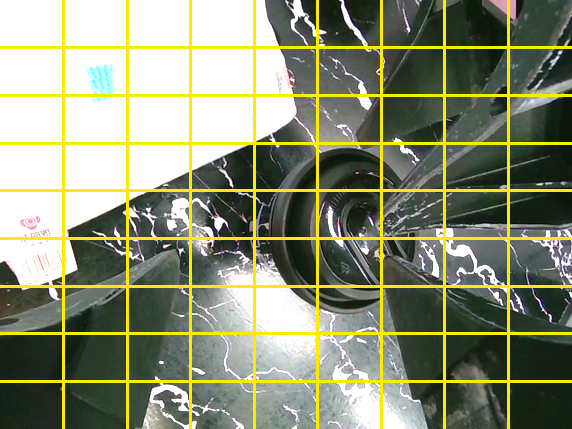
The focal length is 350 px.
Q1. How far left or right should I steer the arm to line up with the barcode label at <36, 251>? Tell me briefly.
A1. Around 14.5 centimeters to the left.

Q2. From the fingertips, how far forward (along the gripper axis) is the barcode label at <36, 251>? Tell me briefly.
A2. 3.2 centimeters more.

